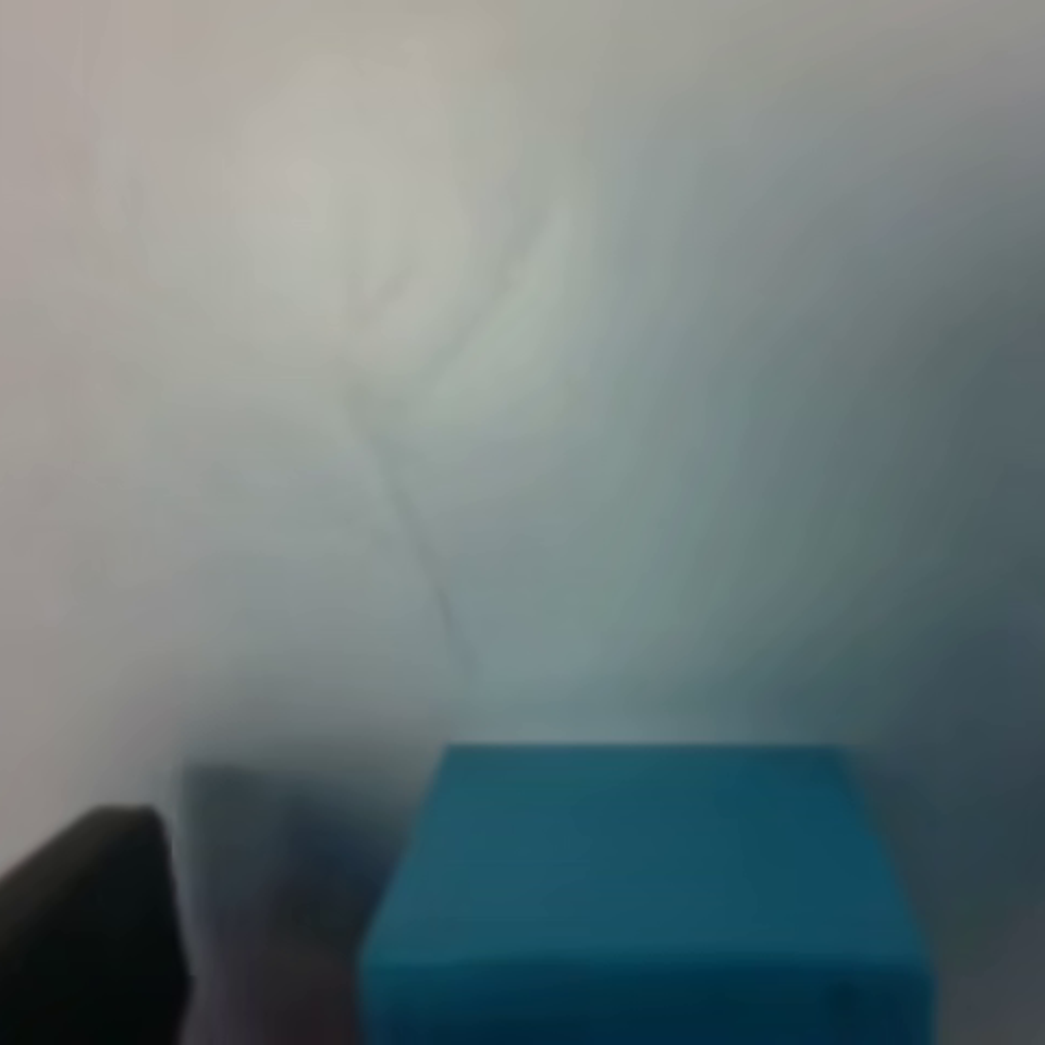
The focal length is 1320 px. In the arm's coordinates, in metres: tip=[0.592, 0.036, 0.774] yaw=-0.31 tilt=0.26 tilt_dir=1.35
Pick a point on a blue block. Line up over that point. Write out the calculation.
Blue block: pixel (645, 891)
Spot straight below the gripper: (622, 854)
Gap right in the picture ≈ 0.002 m
Gap up in the picture ≈ 0.005 m (as if seen from straight overhead; perspective puts the point's pixel below the landing spot)
Picture right, in the arm's axes = (cos(yaw), sin(yaw)) = (cos(-0.31), sin(-0.31)) = (0.952, -0.305)
Picture up, in the arm's axes = (-sin(yaw), cos(yaw)) = (0.305, 0.952)
Move = gap right × picture right + gap up × picture up = 0.002 × (0.952, -0.305) + 0.005 × (0.305, 0.952) = (0.003, 0.004) m
Target = tip + move = (0.592, 0.036) + (0.003, 0.004) = (0.595, 0.040) m
Distance to move = √(0.003² + 0.004²) = 0.005 m
Lined up to begin with (within 0.02 m)? 0.005 < 0.02, so yes
